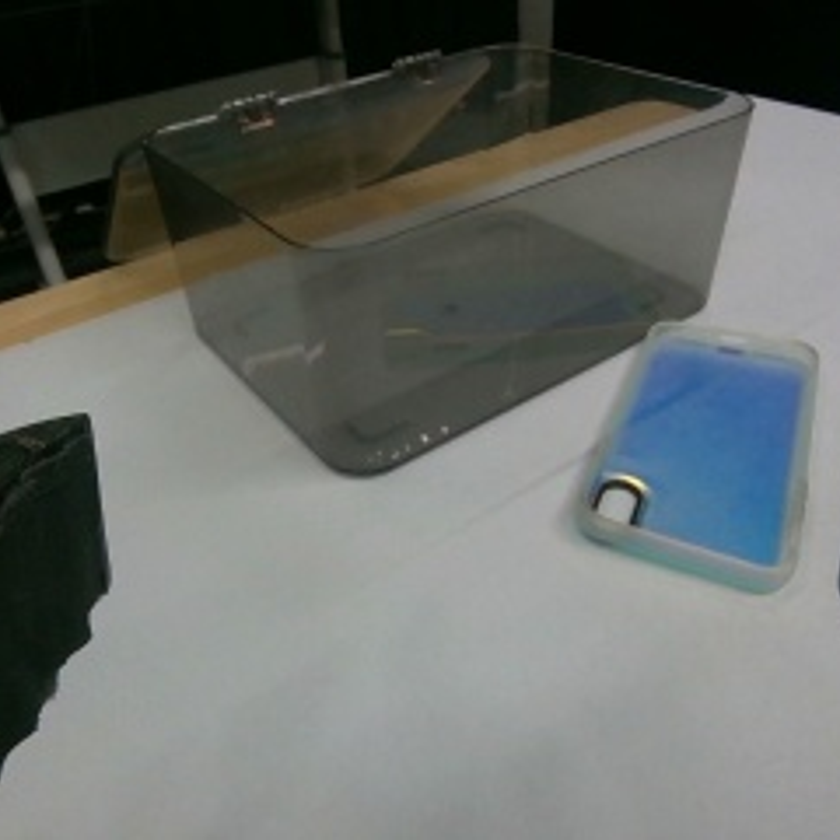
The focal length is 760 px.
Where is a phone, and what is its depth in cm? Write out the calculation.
Pixel: (694, 484)
Edges: (610, 416), (804, 475)
Span in pixels = √((804 - 610)² + (475 - 416)²) = 203 px
True span ≈ 7.6 cm
Depth = focal length × true span / span in pixels = 760 × 7.6 / 203 = 28.5 cm
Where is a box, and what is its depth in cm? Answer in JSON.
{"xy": [446, 218], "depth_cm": 25.4}
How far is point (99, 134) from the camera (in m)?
1.625
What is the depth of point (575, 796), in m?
0.200
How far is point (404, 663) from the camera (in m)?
0.235
